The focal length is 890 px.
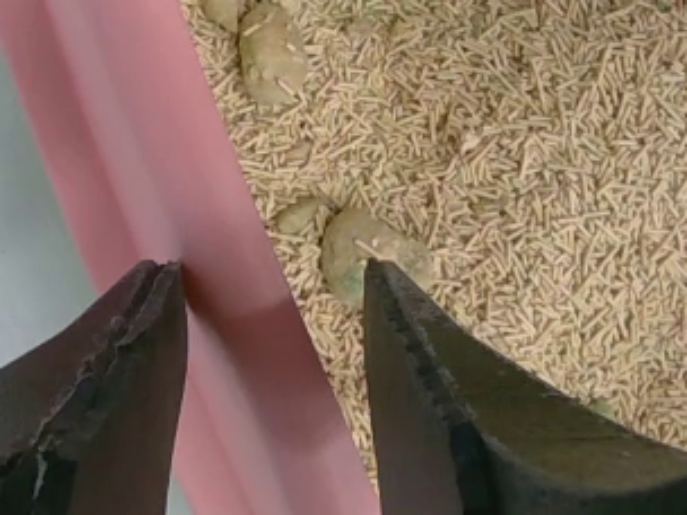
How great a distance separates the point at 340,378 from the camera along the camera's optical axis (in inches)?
10.61

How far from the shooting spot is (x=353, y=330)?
26.8 cm

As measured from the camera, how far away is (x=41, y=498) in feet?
0.211

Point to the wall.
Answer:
(267, 281)

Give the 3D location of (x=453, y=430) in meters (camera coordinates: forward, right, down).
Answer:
(0.081, 0.009, 0.015)

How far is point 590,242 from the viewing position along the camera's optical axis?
27.1 centimetres

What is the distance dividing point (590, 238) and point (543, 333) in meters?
0.032

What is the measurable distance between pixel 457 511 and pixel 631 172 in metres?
0.218

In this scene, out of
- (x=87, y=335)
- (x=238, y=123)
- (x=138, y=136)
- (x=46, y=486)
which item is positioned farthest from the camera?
(x=238, y=123)

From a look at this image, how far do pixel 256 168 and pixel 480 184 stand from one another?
0.221ft

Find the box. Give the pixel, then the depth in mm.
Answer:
[193, 84], 129 mm

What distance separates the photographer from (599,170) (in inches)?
10.62

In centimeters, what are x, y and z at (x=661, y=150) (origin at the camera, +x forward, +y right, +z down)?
(27.3, 9.5, -3.3)

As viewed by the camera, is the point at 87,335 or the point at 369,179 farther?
the point at 369,179

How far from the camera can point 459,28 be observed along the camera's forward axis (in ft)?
0.901

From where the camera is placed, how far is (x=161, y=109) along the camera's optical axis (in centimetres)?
12.9

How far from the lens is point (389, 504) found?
0.383ft

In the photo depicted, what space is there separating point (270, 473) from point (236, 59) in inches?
5.88

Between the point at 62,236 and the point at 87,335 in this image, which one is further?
the point at 62,236
